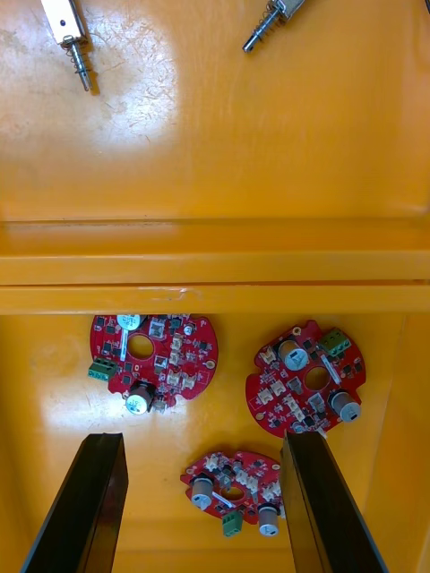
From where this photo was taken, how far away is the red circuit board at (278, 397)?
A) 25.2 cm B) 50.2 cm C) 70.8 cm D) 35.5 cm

A

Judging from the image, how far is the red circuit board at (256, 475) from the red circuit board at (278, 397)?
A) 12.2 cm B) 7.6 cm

B

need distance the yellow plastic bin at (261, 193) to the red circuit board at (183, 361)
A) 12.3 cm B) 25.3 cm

A

